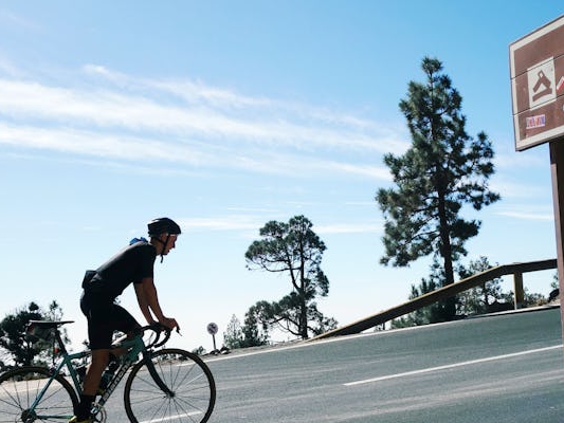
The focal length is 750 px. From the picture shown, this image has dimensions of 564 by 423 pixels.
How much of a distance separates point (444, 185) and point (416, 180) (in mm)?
1438

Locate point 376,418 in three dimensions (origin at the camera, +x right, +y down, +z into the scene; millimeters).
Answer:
(864, 1895, 6798)

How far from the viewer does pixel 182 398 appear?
23.1 feet

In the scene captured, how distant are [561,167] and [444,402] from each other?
2.71m

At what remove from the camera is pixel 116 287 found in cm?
617

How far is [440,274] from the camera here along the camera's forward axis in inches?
1363

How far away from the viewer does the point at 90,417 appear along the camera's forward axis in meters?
6.27

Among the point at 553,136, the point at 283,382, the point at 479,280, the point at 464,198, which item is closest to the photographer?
the point at 553,136

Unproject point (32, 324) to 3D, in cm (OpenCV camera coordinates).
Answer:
(-209, 95, 657)

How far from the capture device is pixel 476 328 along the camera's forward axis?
1334cm

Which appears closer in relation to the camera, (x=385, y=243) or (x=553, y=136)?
(x=553, y=136)

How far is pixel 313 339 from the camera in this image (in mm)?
14541

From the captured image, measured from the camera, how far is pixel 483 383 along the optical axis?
8.16m

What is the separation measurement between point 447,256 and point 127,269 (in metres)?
29.3

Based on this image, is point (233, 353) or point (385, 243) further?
point (385, 243)

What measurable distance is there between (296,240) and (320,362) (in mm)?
39514

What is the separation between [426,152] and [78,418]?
29602 mm

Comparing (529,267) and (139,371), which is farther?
(529,267)

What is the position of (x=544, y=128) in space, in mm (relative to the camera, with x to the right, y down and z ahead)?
(2159, -685, 5977)

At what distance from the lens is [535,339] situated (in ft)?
36.4

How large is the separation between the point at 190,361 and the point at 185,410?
1.59ft

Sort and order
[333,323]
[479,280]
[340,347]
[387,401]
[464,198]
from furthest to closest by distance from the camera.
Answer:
[333,323] → [464,198] → [479,280] → [340,347] → [387,401]

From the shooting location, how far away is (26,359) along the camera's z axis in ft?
147
